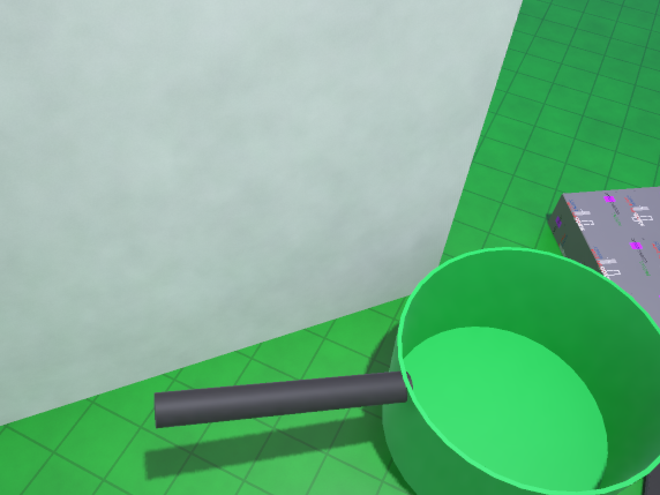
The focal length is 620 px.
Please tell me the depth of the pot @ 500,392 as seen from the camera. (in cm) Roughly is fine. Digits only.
54
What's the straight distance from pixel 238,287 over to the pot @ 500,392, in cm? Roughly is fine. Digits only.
25
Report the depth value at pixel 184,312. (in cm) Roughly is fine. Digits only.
48
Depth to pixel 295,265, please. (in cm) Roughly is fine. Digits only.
50
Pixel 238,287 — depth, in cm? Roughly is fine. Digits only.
49
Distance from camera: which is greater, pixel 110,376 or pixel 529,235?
pixel 529,235
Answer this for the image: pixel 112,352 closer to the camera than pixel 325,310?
Yes.
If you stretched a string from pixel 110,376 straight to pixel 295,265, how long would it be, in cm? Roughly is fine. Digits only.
18
